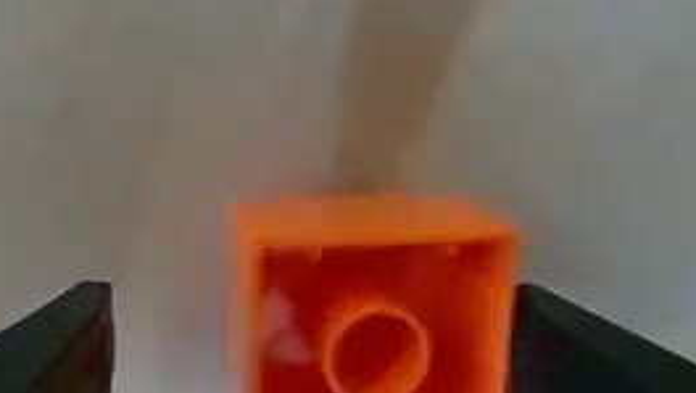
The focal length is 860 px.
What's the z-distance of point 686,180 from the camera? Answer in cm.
13.9 cm
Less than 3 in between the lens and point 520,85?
no
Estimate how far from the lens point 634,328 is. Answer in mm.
143 mm
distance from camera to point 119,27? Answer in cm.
11.1 cm
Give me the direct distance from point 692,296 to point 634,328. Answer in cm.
1.1 cm
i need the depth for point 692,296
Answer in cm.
14.4 cm
